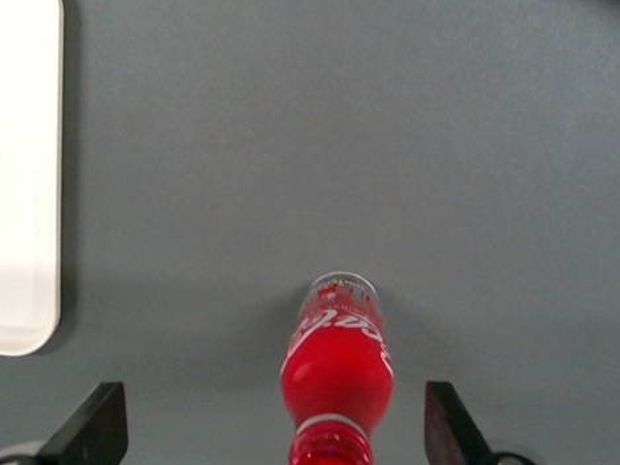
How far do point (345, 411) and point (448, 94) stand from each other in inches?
8.34

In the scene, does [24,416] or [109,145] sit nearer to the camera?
[109,145]

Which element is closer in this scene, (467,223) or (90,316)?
(467,223)

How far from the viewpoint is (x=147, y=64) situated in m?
0.327

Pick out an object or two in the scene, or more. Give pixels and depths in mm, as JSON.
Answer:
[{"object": "bottle", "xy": [336, 362], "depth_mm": 218}]

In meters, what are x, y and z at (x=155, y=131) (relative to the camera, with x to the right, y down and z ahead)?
(-0.102, -0.067, 0.333)

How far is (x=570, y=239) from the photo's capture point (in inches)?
12.99

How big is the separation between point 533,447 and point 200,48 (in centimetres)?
34.9

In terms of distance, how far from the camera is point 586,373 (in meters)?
0.343

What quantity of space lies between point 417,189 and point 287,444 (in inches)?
7.87

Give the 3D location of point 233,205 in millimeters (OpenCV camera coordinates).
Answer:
(-51, -18, 338)

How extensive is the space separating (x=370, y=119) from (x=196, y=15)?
0.427 feet

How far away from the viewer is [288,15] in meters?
0.317

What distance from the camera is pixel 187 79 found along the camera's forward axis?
0.327 meters

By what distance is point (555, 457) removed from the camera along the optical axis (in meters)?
0.354

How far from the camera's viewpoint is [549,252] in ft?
1.089

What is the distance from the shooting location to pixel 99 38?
325 mm

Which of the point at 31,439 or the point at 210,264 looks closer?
the point at 210,264
